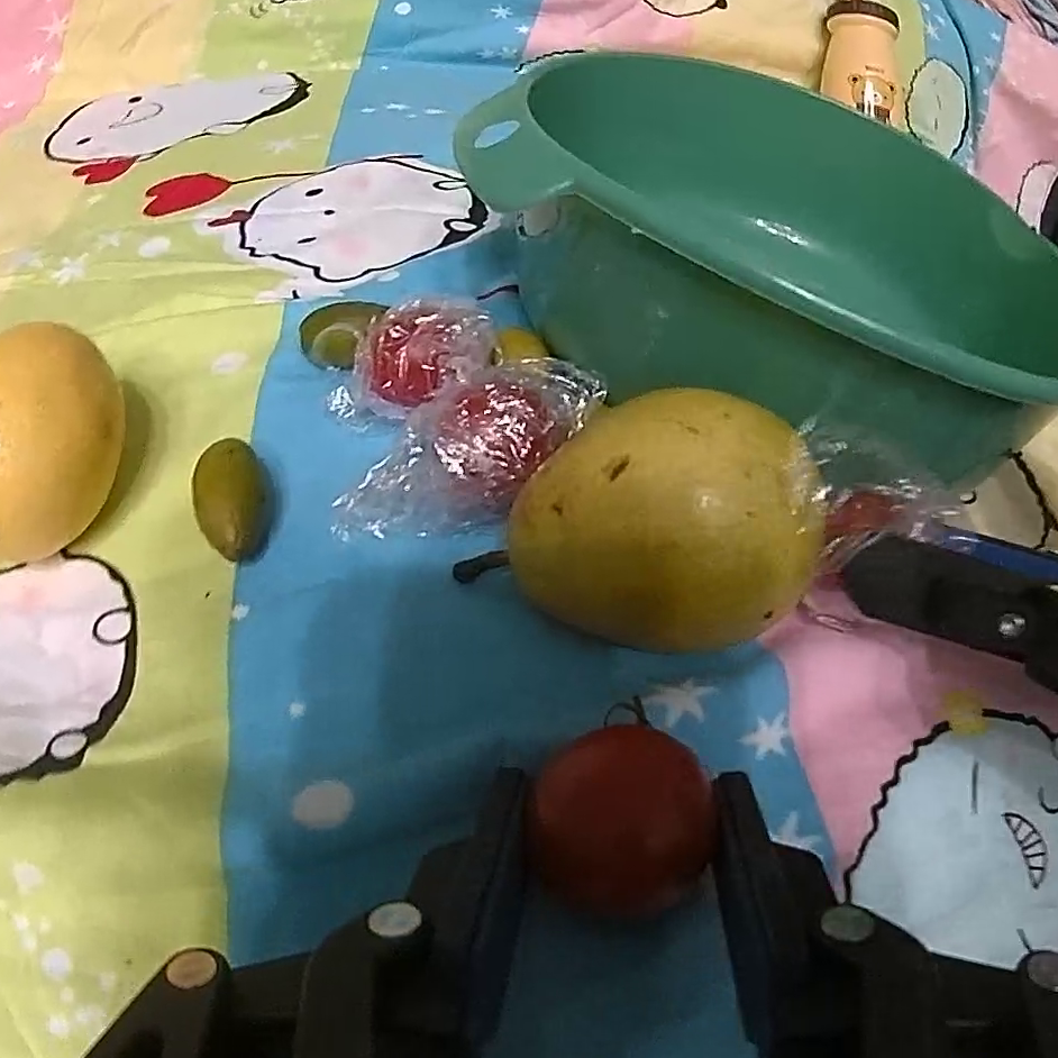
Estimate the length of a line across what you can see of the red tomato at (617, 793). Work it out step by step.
Physical size ≈ 3.1 cm
Edge pixels: (610, 725), (631, 917)
Size in pixels = √((631 − 610)² + (917 − 725)²) = 193 px
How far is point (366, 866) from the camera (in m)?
0.11
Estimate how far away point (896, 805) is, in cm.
14.4
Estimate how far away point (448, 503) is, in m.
0.15
